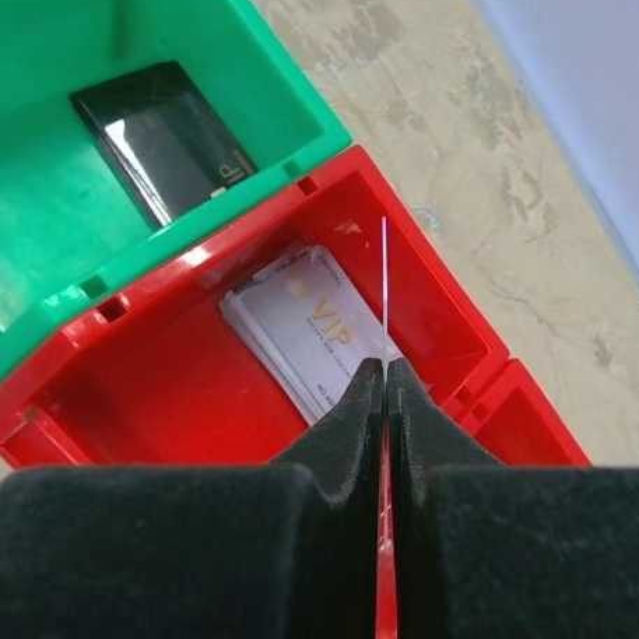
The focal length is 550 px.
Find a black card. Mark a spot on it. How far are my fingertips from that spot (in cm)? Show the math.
Where the fingertips would meet: pixel (385, 369), depth ≈ 15.0 cm
Black card: pixel (164, 139), depth ≈ 27.4 cm
Forward = object depth − fingertip depth = 27.4 − 15.0 = 12.4 cm
Right of the fingertips ≈ -11.2 cm
Down from the fingertips ≈ -10.2 cm
Straight-line distance = √(forward² + right² + down²) = √(12.4² + (-11.2)² + (-10.2)²) = 19.6 cm
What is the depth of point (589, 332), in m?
0.394
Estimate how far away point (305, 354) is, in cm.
27.6
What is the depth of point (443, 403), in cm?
23.6
